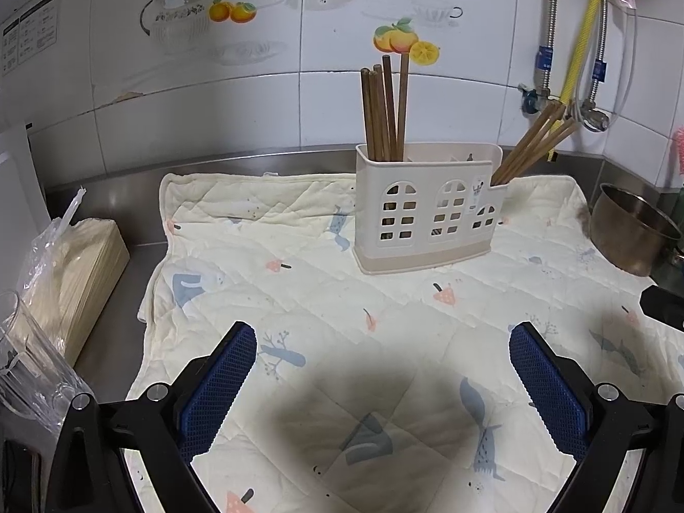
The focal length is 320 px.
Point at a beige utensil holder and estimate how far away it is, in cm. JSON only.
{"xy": [426, 211], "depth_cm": 35.2}
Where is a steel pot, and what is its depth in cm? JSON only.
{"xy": [628, 229], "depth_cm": 37.8}
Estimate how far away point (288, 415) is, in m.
0.220
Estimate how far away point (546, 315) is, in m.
0.331
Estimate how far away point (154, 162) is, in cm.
37.1
